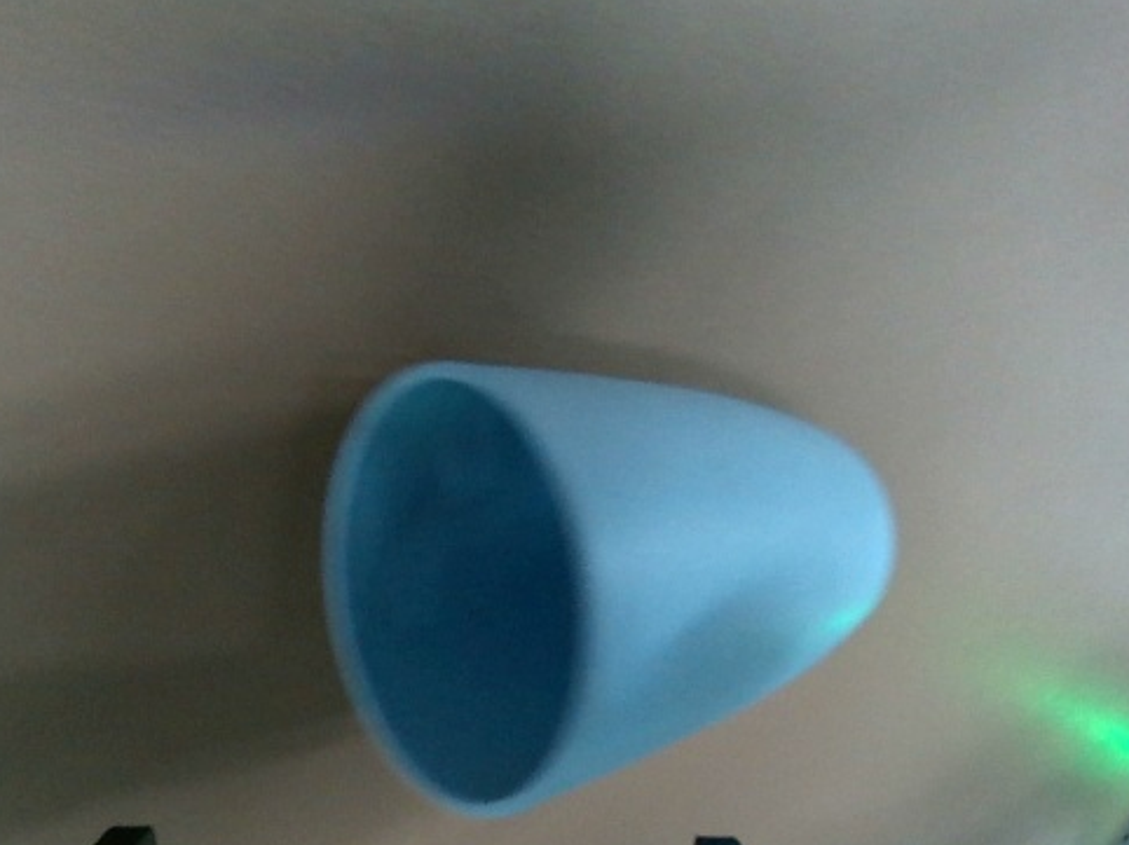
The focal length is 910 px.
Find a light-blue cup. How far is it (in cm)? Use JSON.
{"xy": [713, 555], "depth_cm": 15.6}
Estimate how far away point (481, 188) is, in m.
0.167
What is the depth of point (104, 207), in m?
0.137
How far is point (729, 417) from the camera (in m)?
0.182
